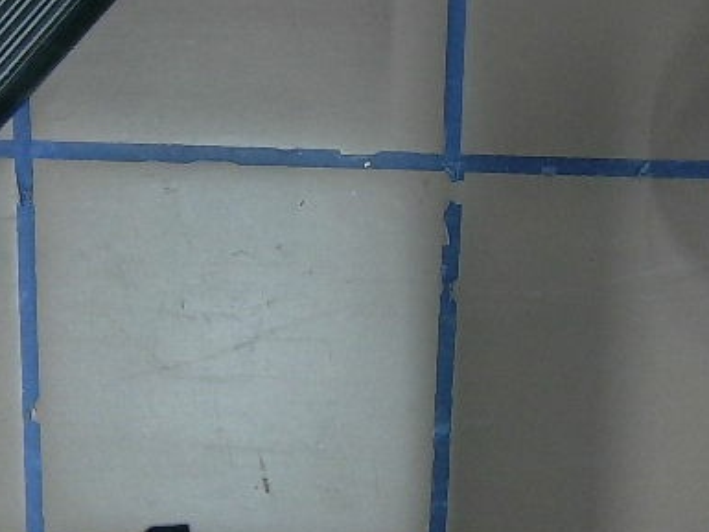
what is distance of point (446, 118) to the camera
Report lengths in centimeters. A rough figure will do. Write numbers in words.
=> forty-seven centimetres
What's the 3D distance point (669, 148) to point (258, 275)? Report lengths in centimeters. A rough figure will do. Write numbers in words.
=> twenty-four centimetres
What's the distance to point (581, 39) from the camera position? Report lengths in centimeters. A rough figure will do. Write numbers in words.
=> forty-five centimetres
